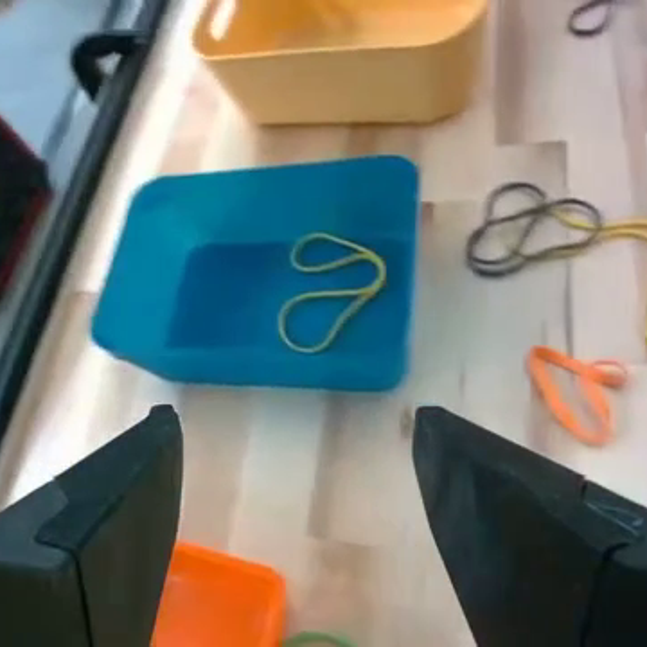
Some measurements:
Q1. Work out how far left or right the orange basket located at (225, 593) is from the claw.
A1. left 2.3 centimeters

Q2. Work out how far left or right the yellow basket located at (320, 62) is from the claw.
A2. right 3.6 centimeters

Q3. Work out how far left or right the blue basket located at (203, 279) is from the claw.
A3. left 4.3 centimeters

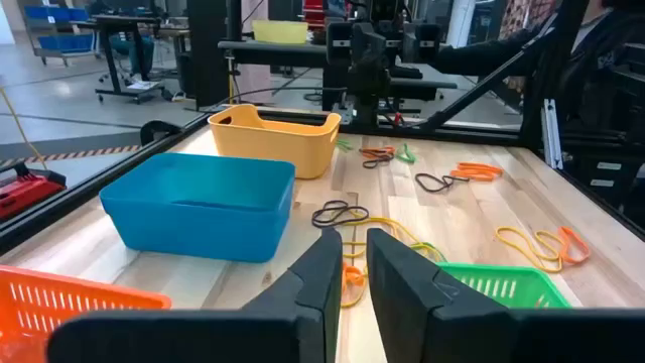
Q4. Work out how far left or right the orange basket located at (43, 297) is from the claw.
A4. left 21.6 centimeters

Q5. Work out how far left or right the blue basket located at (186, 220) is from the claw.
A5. left 14.6 centimeters

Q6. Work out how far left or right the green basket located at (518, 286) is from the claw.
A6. right 14.6 centimeters

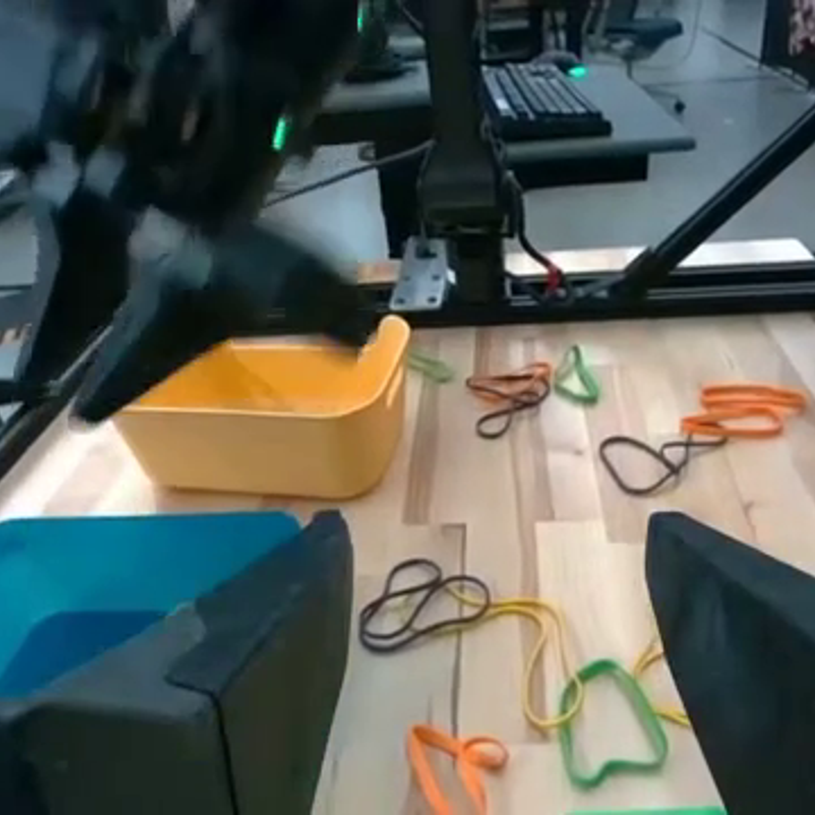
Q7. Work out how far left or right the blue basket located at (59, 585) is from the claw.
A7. left 23.1 centimeters

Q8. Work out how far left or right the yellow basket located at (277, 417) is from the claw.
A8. left 11.0 centimeters

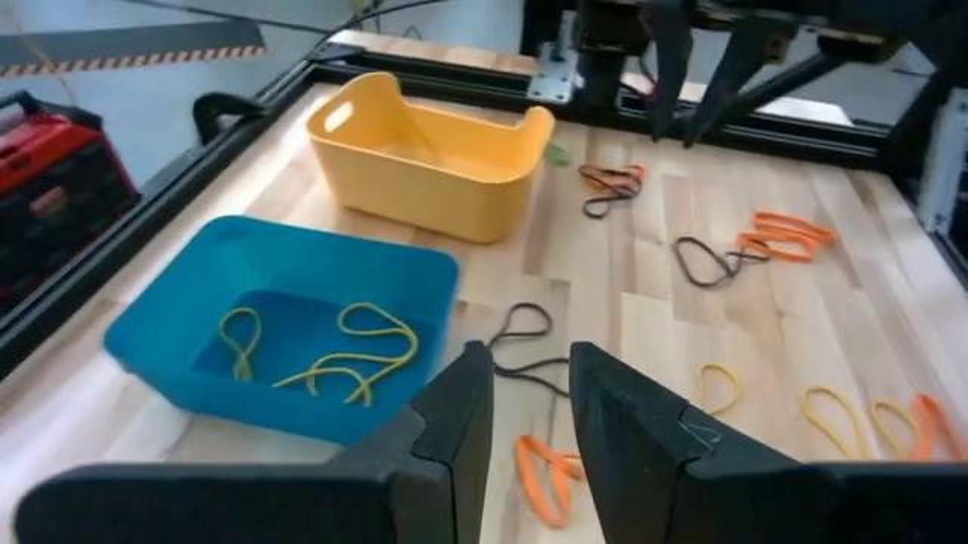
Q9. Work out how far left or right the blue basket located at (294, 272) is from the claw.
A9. left 15.8 centimeters

